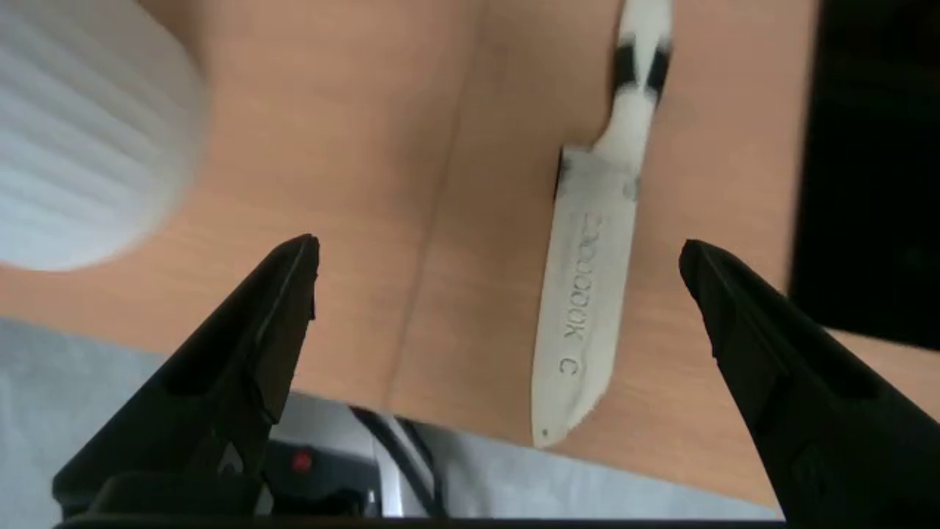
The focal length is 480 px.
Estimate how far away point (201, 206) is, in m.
0.291
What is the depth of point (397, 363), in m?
0.274
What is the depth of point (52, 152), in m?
0.215
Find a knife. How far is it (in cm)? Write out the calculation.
Pixel: (597, 279)
Opposite edges: (555, 214), (633, 228)
Span in pixels = sqrt((633 - 555)^2 + (228 - 214)^2) = 79 px
Physical span: about 4.5 cm
Depth = focal length * physical span / span in pixels = 480 * 4.5 / 79 = 27.3 cm
